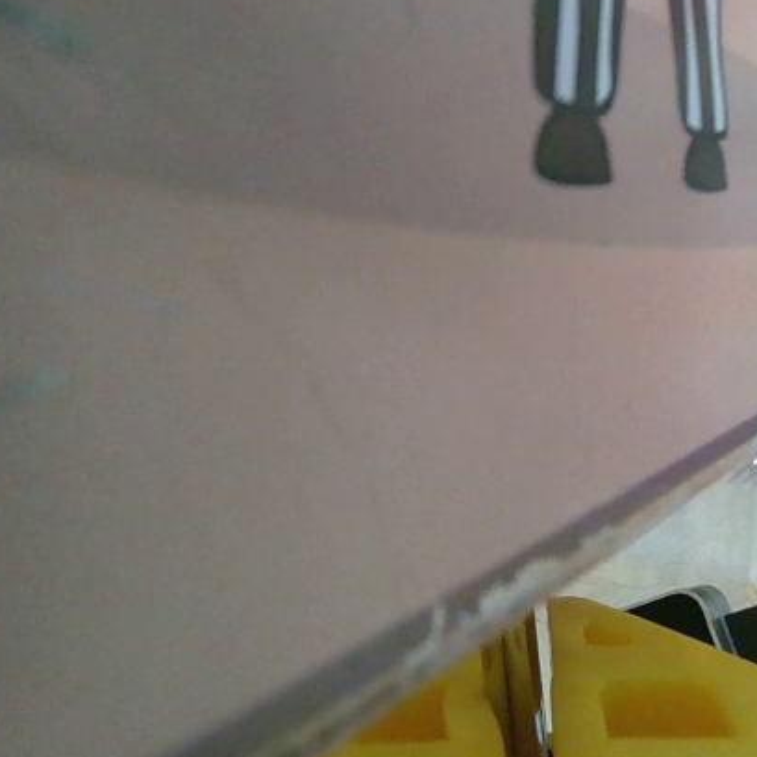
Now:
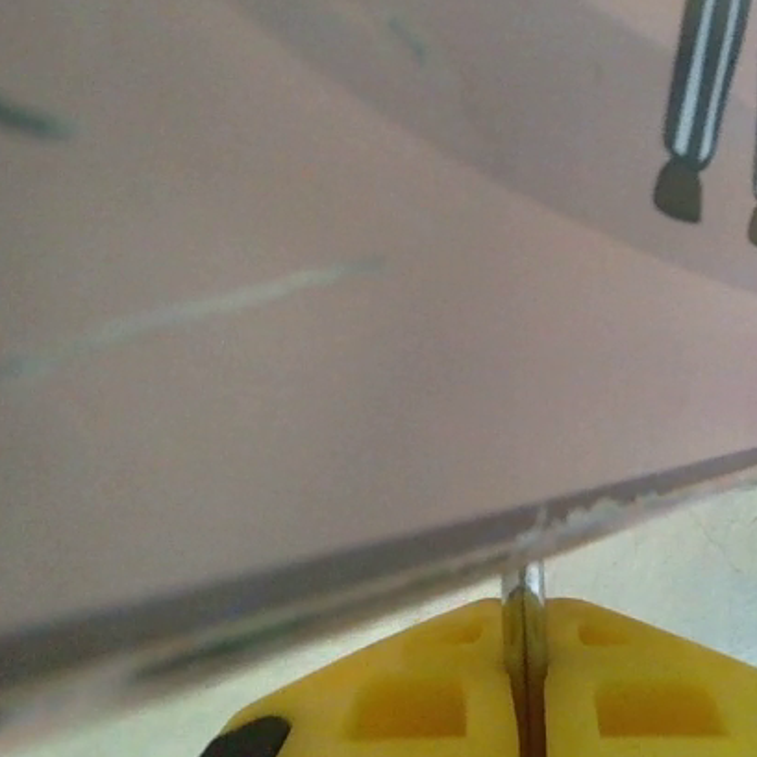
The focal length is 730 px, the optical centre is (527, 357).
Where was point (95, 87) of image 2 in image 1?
out of view
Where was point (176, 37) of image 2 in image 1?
out of view
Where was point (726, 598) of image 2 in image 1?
hidden
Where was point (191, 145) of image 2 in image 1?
out of view
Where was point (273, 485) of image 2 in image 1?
out of view
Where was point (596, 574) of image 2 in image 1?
hidden
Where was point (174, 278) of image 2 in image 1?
out of view
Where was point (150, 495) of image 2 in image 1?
out of view
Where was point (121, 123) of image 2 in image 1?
out of view
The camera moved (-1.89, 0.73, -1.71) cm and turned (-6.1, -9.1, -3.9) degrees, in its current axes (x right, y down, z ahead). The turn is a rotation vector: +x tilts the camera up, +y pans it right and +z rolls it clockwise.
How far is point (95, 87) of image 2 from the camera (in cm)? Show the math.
Match in image 1: out of view, so can't triangulate
Estimated depth ≈ 3.2 cm
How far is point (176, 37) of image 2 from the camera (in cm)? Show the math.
Match in image 1: out of view, so can't triangulate
Estimated depth ≈ 3.4 cm
